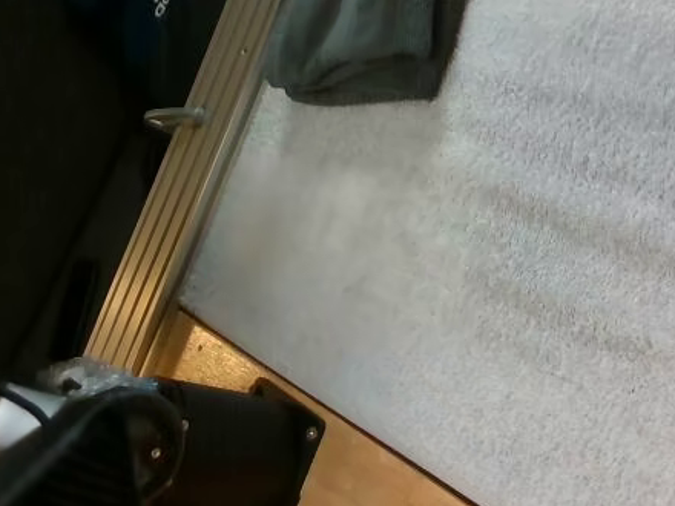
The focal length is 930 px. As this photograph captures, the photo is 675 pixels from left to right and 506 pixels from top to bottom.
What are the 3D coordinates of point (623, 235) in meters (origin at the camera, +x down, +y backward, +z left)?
(-0.008, -0.439, -0.136)

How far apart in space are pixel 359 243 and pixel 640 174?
20.7 centimetres

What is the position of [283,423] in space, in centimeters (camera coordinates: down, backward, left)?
(10.5, -57.7, 3.3)

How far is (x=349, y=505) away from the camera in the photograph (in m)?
0.54

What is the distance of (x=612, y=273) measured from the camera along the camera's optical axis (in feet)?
1.44

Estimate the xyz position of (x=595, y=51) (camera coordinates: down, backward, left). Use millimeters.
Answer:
(-106, -481, -135)

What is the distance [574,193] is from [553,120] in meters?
0.05

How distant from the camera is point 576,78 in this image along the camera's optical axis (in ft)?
1.60

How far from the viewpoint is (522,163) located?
0.50 meters

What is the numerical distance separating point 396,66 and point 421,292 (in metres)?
0.15

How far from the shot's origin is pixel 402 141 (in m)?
0.59

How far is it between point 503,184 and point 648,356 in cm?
13.7

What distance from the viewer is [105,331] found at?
837 mm

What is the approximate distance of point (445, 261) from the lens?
531 mm

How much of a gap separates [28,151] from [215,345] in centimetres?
52.8

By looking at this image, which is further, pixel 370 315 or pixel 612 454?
pixel 370 315

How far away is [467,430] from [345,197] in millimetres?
199

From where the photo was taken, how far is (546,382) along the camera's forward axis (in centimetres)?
45.3

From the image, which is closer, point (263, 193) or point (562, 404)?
point (562, 404)

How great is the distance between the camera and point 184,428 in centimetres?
51.6
